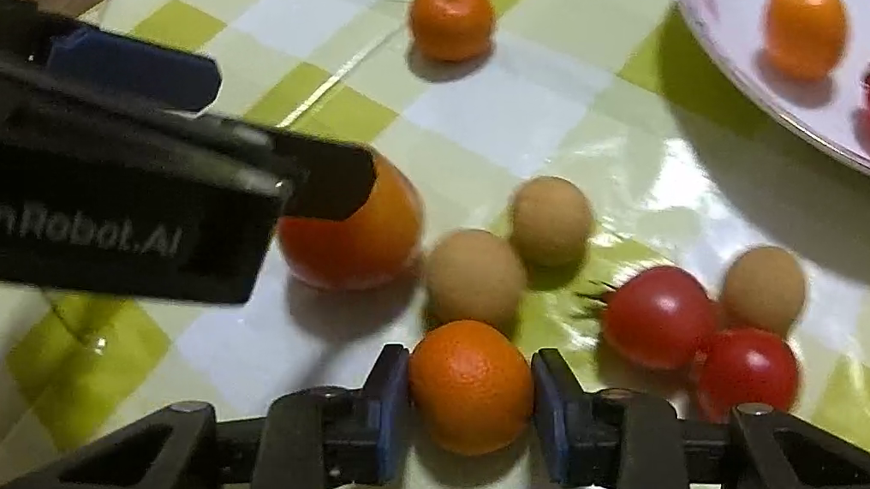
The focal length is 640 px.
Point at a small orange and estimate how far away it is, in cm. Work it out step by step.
Location: (471, 387)
Endpoints: (451, 323), (494, 451)
Size in pixels = √((494 - 451)² + (451 - 323)²) = 135 px
Actual size ≈ 2.9 cm
Distance = focal length · actual size / size in pixels = 640 · 2.9 / 135 = 13.7 cm
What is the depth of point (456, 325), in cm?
13.8
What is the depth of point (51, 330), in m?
0.192
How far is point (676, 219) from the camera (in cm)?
18.8
